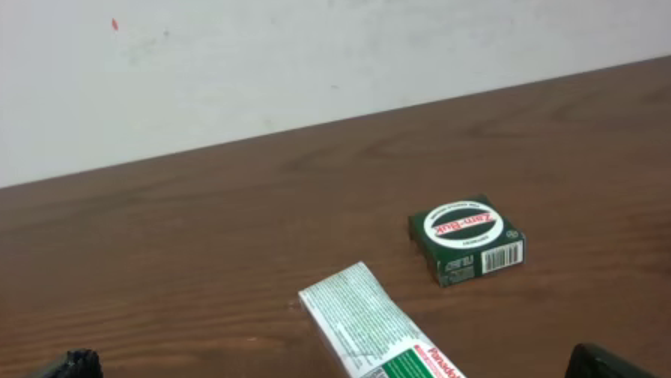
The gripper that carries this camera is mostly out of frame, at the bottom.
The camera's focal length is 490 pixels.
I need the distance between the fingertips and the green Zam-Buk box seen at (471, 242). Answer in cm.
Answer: 26.1 centimetres
